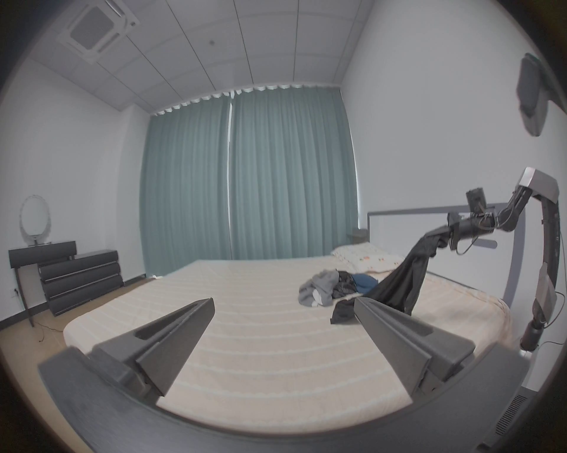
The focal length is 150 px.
Verify: the surface at (279, 233) has smaller depth from the camera than the surface at (392, 170).
Answer: no
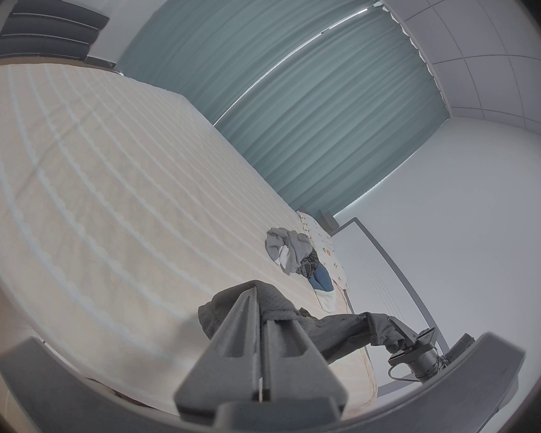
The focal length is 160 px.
Verify: the surface at (200, 101) has smaller depth from the camera than the surface at (352, 211).
Answer: yes
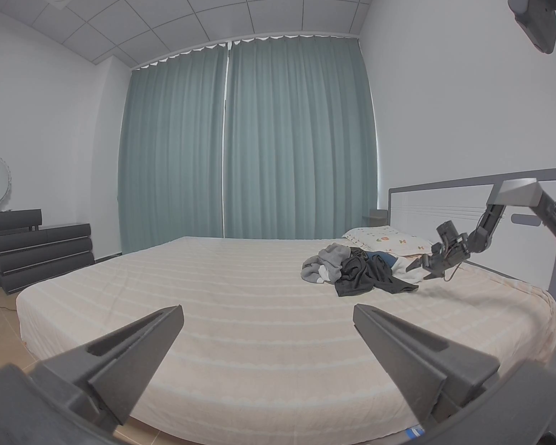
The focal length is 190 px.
Verify: the surface at (180, 378) has smaller depth from the camera than the surface at (411, 174).
Answer: yes
